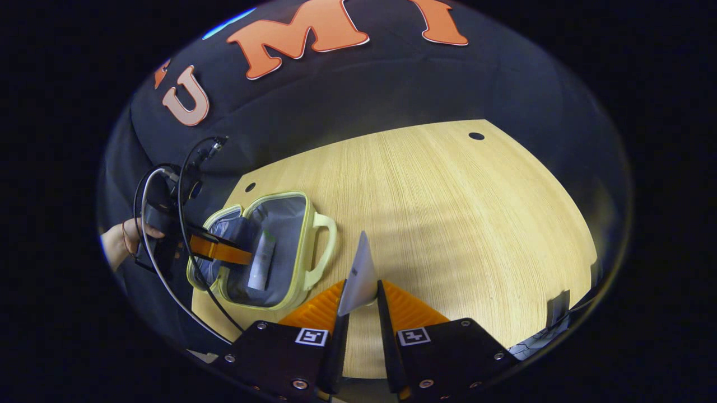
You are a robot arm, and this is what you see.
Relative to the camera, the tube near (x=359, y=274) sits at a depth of 115mm.
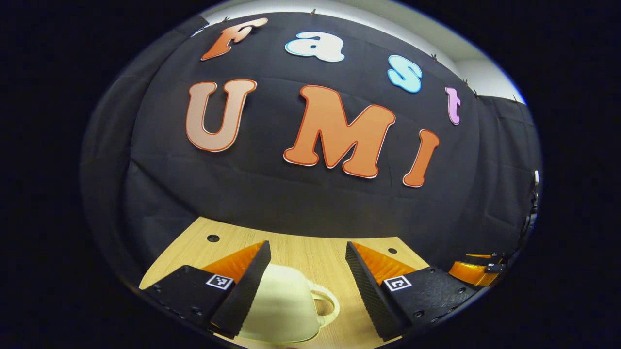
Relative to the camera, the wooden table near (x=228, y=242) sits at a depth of 594mm.
